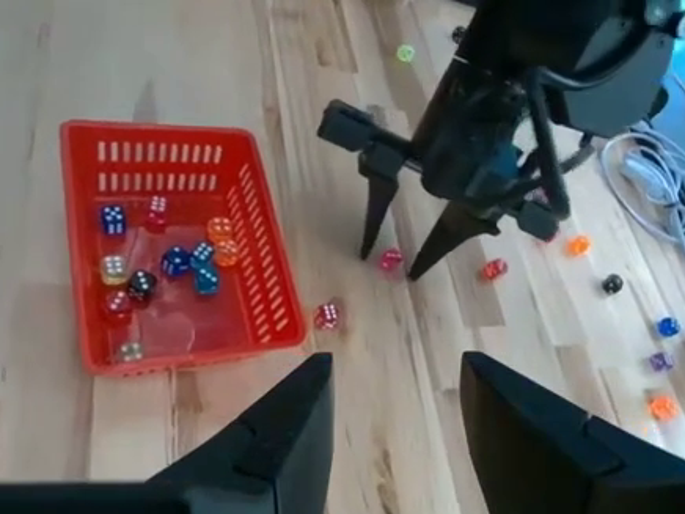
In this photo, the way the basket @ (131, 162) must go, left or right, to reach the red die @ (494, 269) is right.
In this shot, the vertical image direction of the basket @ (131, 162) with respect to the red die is up.
